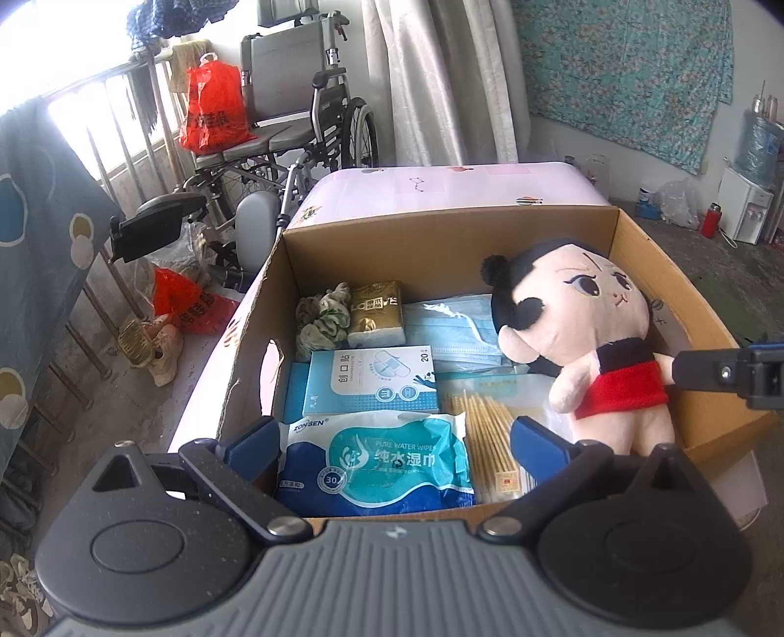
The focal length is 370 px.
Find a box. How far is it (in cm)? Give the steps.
Position in the image: (347, 381)
Edges: (307, 382), (434, 379)
Size in pixels = √((434 − 307)² + (382 − 379)²) = 127 px
Actual size ≈ 11.2 cm
Depth = focal length × actual size ÷ size in pixels = 370 × 11.2 ÷ 127 = 32.6 cm
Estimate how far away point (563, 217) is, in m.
0.364
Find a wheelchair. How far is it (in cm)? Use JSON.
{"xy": [292, 71], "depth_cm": 138.4}
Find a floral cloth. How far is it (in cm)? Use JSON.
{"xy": [638, 74], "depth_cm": 114.6}
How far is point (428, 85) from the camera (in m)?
1.023
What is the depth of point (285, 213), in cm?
103.5
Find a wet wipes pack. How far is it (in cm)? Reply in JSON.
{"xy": [368, 463], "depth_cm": 24.9}
